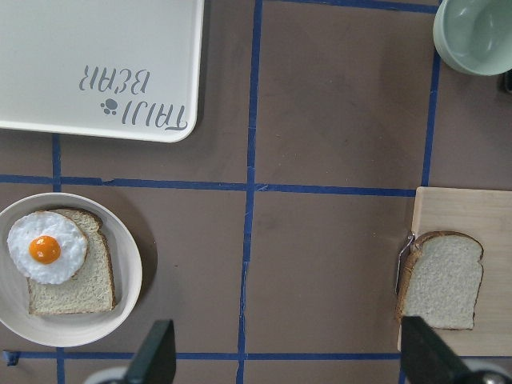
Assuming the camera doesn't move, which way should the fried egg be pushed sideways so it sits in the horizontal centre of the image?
Right.
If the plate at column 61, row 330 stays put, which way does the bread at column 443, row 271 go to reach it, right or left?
Left.
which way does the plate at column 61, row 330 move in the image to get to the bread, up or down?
Up.
